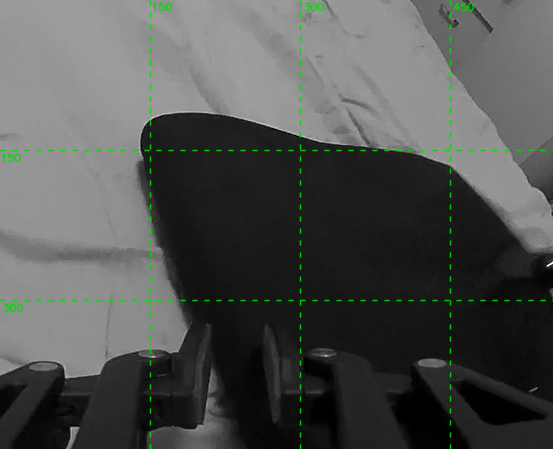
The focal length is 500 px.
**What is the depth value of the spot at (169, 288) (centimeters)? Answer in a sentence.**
I'd estimate 20.8 centimetres.

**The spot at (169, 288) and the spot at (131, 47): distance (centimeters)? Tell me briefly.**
Roughly 16.8 centimetres in a straight line.

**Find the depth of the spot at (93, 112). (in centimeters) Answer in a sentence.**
That's 24.5 centimetres.

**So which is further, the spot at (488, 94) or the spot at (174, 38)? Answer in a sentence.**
The spot at (488, 94) is more distant.

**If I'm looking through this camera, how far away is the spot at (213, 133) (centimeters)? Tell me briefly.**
Estimated at 24.0 centimetres.

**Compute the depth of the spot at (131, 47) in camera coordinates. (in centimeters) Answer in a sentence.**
It's roughly 29.0 centimetres from the lens.

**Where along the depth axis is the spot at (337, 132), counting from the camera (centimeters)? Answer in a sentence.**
I'd estimate 35.0 centimetres.

